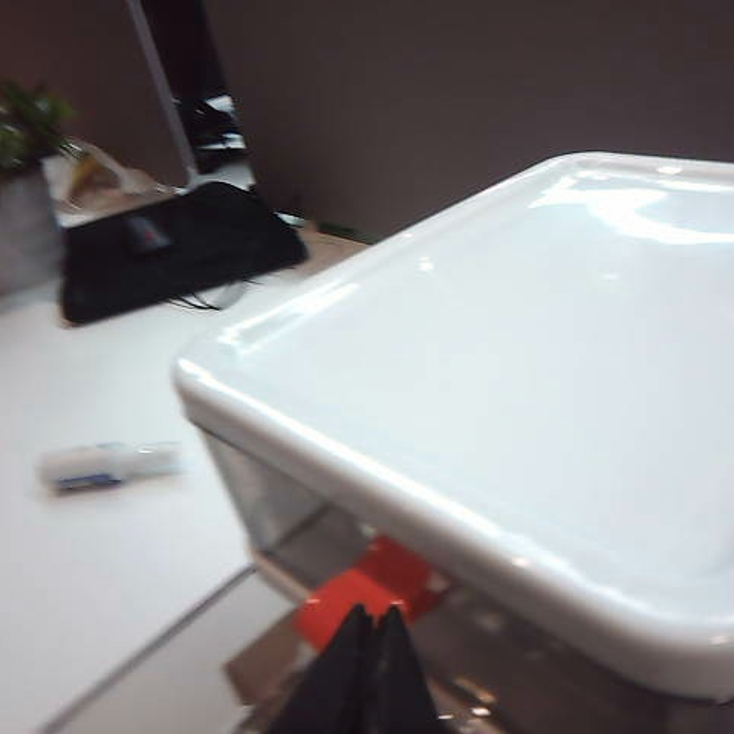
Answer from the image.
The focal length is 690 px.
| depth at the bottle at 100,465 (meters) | 0.525 |
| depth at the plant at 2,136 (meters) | 0.807 |
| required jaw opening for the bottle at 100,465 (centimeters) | 3.0 |
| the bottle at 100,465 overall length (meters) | 0.102 |
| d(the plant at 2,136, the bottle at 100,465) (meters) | 0.509 |
